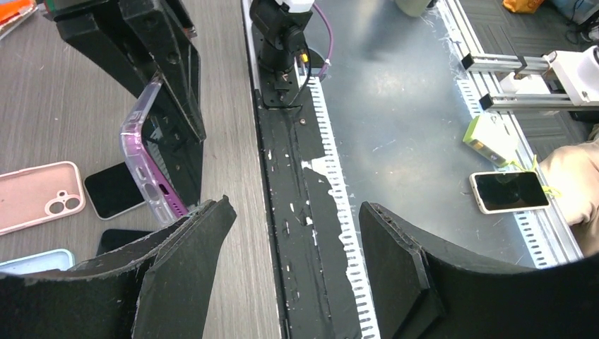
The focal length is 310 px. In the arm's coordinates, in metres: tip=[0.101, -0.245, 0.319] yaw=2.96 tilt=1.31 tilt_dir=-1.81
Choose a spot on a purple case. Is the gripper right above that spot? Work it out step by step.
Purple case: at (167, 206)
Going straight down, the gripper lands at: (246, 274)
Offset right in the image ≈ -0.064 m
Offset up in the image ≈ 0.007 m
Image right, in the arm's axes = (cos(yaw), sin(yaw)) = (cos(2.96), sin(2.96)) = (-0.984, 0.181)
Image up, in the arm's axes = (-sin(yaw), cos(yaw)) = (-0.181, -0.984)
Move = offset right · image right + offset up · image up = -0.064 · (-0.984, 0.181) + 0.007 · (-0.181, -0.984) = (0.062, -0.018) m
Target = tip + move = (0.101, -0.245) + (0.062, -0.018) = (0.163, -0.263) m
Length of the move = √(0.062² + (-0.018)²) = 0.065 m
Lined up (within 0.02 m)? 0.065 ≥ 0.02, so no
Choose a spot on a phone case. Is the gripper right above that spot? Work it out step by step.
Phone case: at (42, 197)
Going straight down, the gripper lands at: (246, 274)
Offset right in the image ≈ -0.272 m
Offset up in the image ≈ 0.087 m
Image right, in the arm's axes = (cos(yaw), sin(yaw)) = (cos(2.96), sin(2.96)) = (-0.984, 0.181)
Image up, in the arm's axes = (-sin(yaw), cos(yaw)) = (-0.181, -0.984)
Move = offset right · image right + offset up · image up = -0.272 · (-0.984, 0.181) + 0.087 · (-0.181, -0.984) = (0.252, -0.135) m
Target = tip + move = (0.101, -0.245) + (0.252, -0.135) = (0.353, -0.380) m
Length of the move = √(0.252² + (-0.135)²) = 0.286 m
Lined up (within 0.02 m)? 0.286 ≥ 0.02, so no
